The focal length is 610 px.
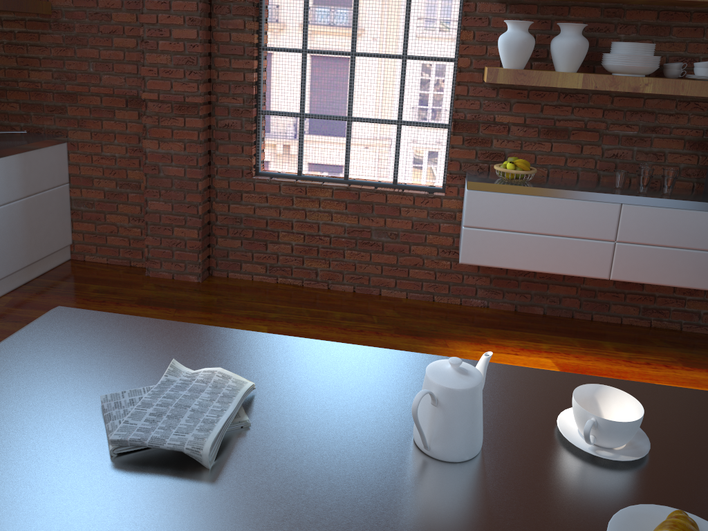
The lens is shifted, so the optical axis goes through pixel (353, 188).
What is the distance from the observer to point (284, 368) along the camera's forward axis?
1.24m

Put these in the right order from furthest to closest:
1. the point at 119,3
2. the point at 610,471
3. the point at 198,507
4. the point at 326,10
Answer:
the point at 326,10 > the point at 119,3 > the point at 610,471 > the point at 198,507

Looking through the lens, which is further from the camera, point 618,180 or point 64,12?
point 64,12

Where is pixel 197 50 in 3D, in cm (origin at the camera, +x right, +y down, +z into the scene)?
(-93, -82, 361)

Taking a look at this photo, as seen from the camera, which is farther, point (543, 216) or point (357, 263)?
point (357, 263)

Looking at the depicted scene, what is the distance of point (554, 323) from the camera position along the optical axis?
364 centimetres

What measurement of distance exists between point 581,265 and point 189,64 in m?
2.53

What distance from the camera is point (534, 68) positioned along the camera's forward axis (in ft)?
11.3

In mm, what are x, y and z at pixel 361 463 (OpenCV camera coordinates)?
(13, 439, 973)

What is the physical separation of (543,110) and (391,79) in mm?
3808

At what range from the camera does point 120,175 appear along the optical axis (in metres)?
4.02

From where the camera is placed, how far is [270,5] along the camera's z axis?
6.95 meters

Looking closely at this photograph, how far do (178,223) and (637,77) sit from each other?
279cm

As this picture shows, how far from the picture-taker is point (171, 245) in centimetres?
392

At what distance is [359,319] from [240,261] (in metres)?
0.96

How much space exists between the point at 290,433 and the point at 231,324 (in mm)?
2449

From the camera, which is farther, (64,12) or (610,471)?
(64,12)

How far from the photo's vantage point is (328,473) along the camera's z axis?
947 millimetres

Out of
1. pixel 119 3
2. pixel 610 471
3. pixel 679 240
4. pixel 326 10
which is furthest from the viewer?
pixel 326 10

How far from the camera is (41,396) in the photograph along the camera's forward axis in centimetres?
110

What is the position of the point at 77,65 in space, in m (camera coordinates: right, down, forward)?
(-1.77, -0.79, 3.90)

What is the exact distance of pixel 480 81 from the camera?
3.52m

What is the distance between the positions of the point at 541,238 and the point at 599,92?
35.6 inches
